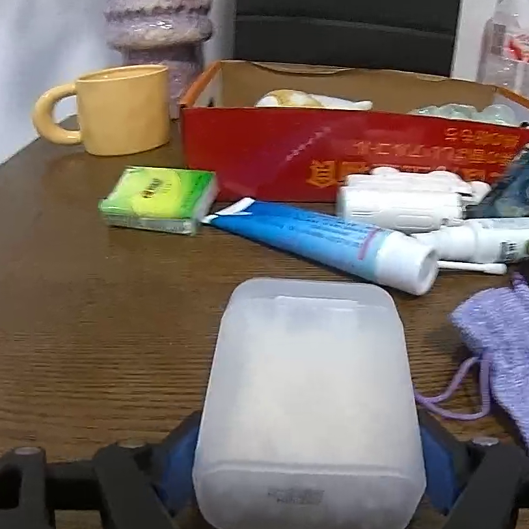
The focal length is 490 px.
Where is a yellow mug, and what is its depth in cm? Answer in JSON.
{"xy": [122, 105], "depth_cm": 39.2}
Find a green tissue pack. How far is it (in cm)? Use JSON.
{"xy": [148, 198], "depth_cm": 28.7}
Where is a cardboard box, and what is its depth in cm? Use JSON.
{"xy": [263, 151], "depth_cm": 31.5}
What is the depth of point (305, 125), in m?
0.305
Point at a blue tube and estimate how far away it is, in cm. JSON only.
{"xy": [386, 257], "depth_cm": 23.7}
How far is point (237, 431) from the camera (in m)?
0.115
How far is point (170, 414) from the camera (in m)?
0.175
